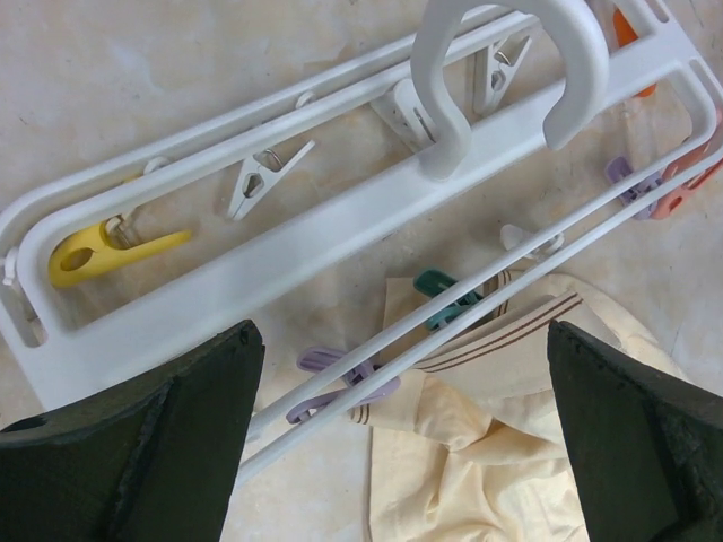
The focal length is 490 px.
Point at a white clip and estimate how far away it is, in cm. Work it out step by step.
Position in the image: (258, 177)
Opposite edges: (250, 157), (276, 183)
Size in the image = √((276 - 250)² + (183 - 157)²) = 37 px
Real size ≈ 1.7 cm
Depth = focal length · real size / size in the image = 490 · 1.7 / 37 = 22.5 cm
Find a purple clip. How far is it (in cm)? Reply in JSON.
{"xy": [318, 355], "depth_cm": 22.4}
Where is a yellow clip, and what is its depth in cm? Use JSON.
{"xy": [88, 256], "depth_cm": 20.5}
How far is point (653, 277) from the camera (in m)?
0.332
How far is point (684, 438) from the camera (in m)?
0.077
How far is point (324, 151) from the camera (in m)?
0.248
